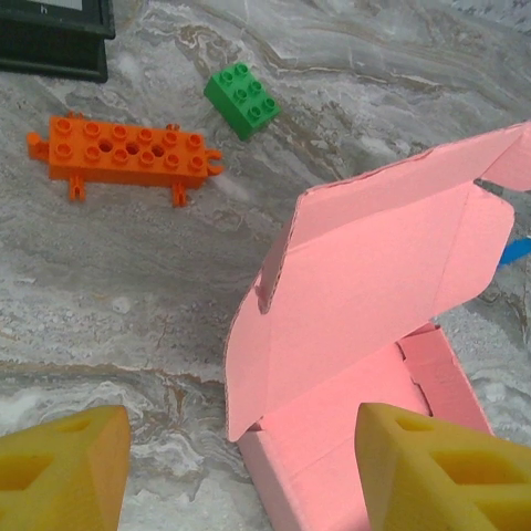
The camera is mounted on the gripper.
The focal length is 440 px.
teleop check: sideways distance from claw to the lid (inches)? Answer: My estimate is 2.7 inches right.
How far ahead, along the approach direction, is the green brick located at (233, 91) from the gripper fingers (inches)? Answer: 10.5 inches or so.
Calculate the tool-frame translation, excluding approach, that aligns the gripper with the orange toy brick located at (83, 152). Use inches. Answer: In the tool frame, pointing the fingers straight at the orange toy brick located at (83, 152) calls for a shift of 3.7 inches left and 0.9 inches up.
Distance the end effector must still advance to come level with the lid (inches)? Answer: Still 5.1 inches.
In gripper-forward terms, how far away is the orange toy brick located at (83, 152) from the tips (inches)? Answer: Roughly 7.4 inches.
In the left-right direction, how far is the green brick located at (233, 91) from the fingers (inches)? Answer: 0.2 inches left.
